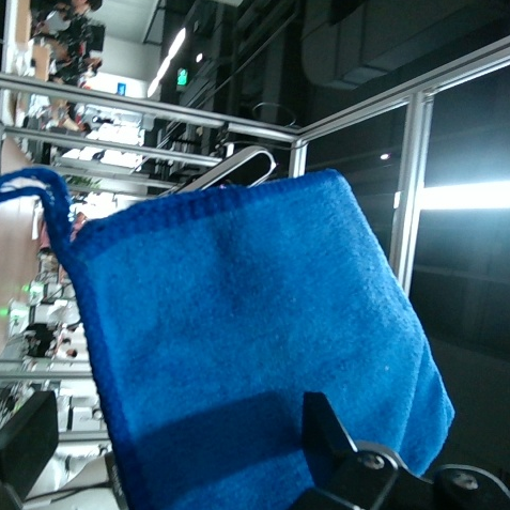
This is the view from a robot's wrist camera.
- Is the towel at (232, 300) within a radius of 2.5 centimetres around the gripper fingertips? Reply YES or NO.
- NO
